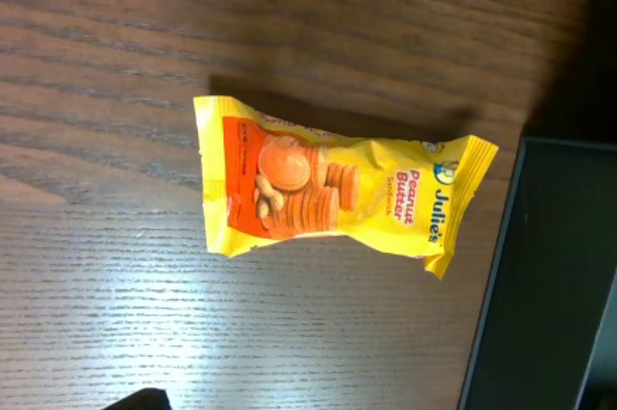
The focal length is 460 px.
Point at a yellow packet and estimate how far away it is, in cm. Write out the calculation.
Position in the image: (301, 181)
Endpoints: (202, 172), (463, 214)
Size in pixels = sqrt((463 - 202)^2 + (214 - 172)^2) = 264 px
Actual size: about 11.2 cm
Distance = focal length * actual size / size in pixels = 460 * 11.2 / 264 = 19.5 cm
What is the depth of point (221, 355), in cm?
22.7
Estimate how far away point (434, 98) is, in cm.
21.3
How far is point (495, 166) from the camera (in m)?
0.23
